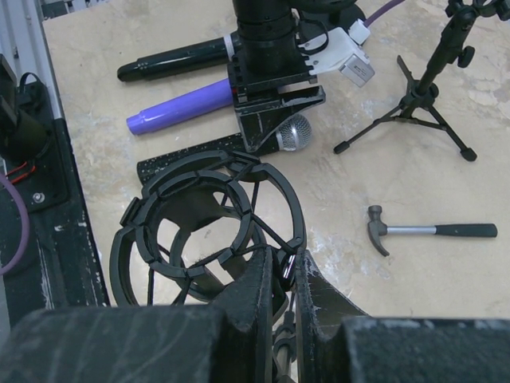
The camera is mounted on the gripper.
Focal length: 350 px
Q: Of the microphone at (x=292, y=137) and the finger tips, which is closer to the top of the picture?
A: the microphone at (x=292, y=137)
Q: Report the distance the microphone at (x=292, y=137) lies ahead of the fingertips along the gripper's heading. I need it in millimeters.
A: about 280 millimeters
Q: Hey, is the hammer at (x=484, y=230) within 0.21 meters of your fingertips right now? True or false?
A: false
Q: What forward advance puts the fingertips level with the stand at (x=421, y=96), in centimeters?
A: about 30.2 centimeters
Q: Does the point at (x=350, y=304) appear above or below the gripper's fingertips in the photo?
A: below
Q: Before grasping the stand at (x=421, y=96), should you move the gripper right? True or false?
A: true
